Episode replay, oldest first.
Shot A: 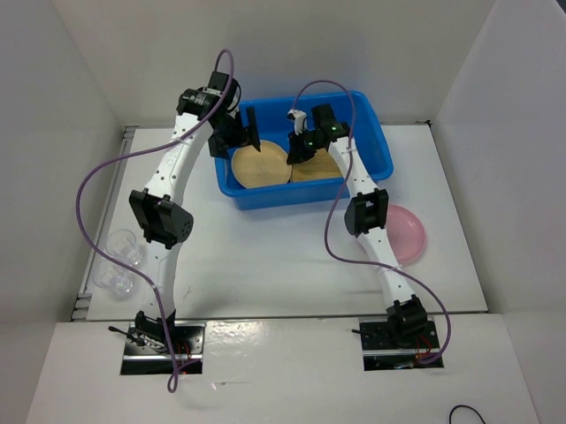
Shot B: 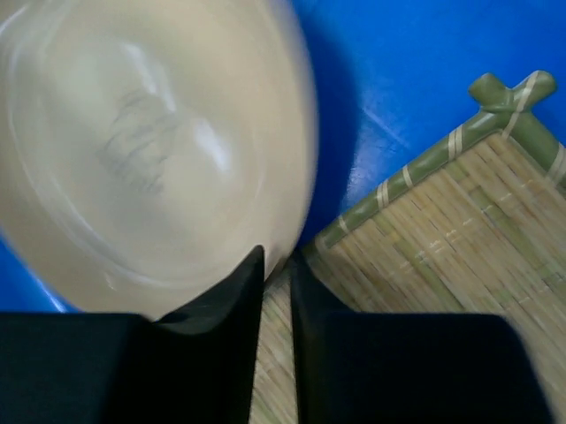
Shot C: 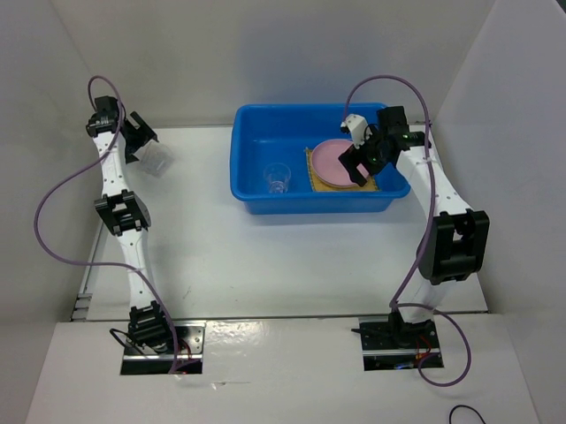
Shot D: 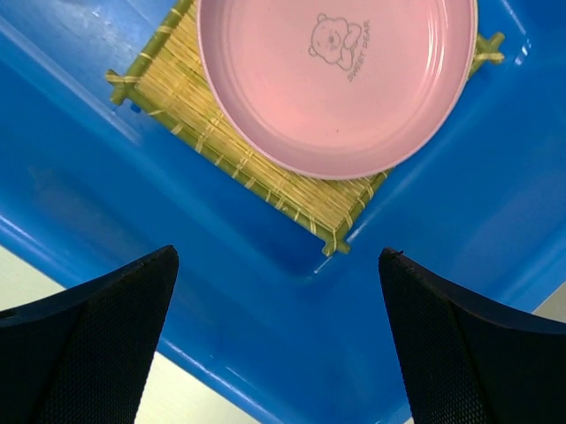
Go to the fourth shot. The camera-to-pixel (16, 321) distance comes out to 7 cm.
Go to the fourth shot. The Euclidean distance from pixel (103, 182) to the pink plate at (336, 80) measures 18 cm.
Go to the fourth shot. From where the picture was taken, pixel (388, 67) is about 27 cm away.
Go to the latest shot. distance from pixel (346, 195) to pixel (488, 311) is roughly 22 cm
